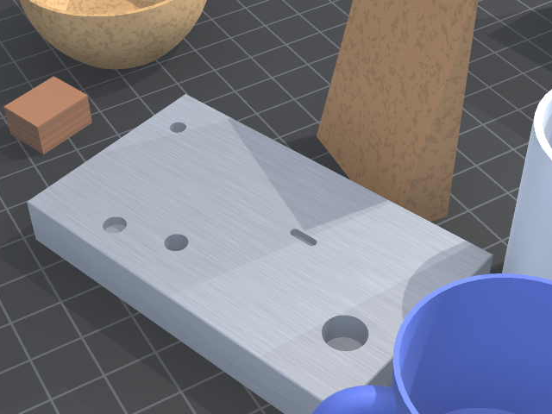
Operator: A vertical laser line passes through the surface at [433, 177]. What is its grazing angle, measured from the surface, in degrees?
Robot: Around 0°.
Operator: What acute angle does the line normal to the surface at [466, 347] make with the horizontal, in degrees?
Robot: Around 3°.
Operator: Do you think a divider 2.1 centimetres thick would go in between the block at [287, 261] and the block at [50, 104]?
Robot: Yep.
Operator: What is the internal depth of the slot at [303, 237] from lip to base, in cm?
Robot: Around 0.4 centimetres.
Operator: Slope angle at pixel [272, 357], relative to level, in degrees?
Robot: Around 0°.
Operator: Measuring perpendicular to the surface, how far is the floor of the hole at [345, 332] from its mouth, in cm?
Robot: Around 1.3 centimetres.
